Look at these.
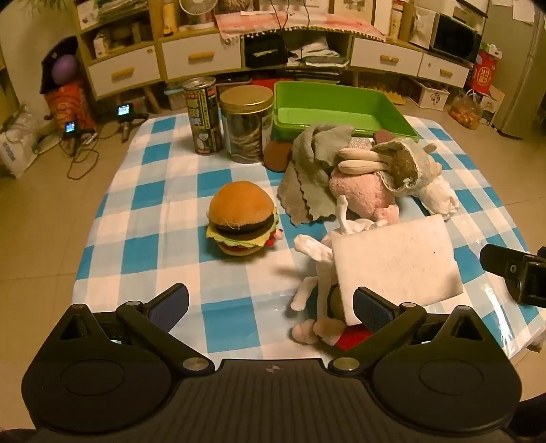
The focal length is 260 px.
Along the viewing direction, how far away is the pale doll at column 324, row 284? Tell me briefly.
23.9 centimeters, roughly.

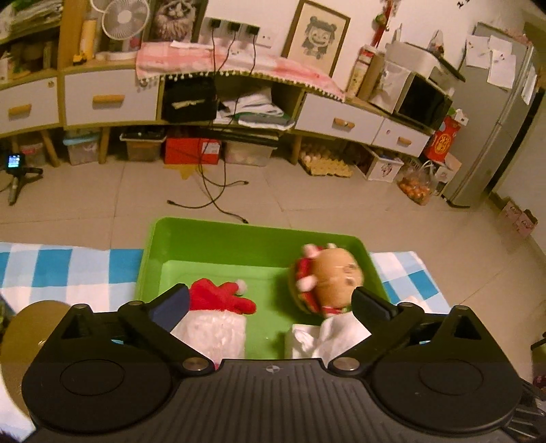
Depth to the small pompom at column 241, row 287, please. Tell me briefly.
It's about 26.7 centimeters away.

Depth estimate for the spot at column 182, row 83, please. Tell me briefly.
73.0 centimeters or so.

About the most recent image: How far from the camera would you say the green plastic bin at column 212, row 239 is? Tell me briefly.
The depth is 27.2 centimeters.

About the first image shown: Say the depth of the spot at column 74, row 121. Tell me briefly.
Maybe 92.3 centimeters.

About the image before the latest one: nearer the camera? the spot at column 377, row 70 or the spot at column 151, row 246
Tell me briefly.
The spot at column 151, row 246, it seems.

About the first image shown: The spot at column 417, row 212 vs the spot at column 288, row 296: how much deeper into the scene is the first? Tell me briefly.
Estimated 7.3 centimeters.

